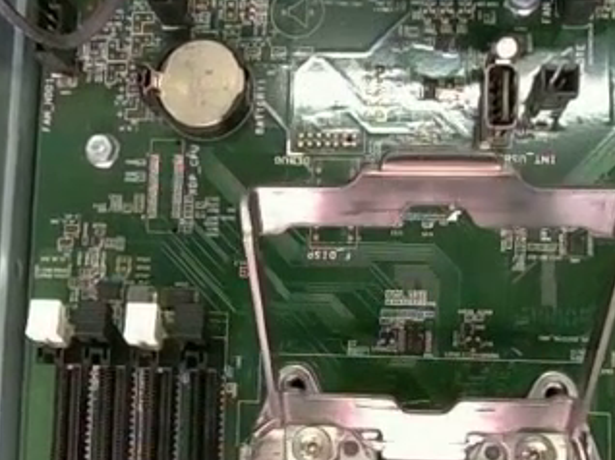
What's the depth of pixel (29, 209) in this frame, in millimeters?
181

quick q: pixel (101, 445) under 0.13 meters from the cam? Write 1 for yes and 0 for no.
0

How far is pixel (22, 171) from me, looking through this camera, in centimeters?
18

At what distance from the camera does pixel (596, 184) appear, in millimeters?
165

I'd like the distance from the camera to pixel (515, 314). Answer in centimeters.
16

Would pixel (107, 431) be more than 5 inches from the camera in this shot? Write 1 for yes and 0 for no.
1

